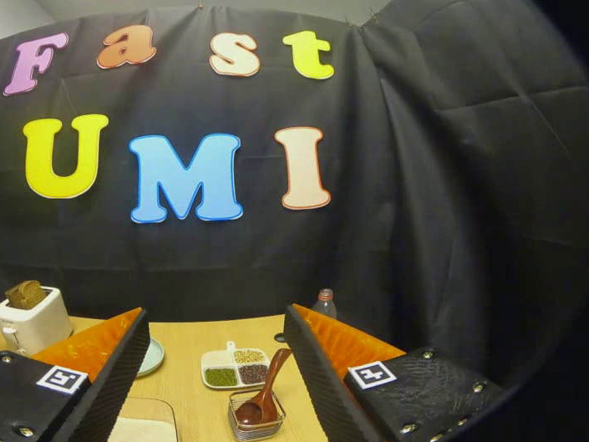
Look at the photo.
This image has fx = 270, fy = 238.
How far are the white toaster located at (32, 322) and the pale green plate located at (153, 356) from each other? Use cm. A rough figure will do. Return JSON. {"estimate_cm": 29}
Which one's nearer, the pale green plate located at (153, 356) or the point at (403, 337)? Return JSON. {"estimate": "pale green plate located at (153, 356)"}
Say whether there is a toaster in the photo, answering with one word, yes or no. Yes
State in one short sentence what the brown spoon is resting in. The brown spoon is resting in a small clear square container.
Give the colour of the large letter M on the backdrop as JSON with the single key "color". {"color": "blue"}
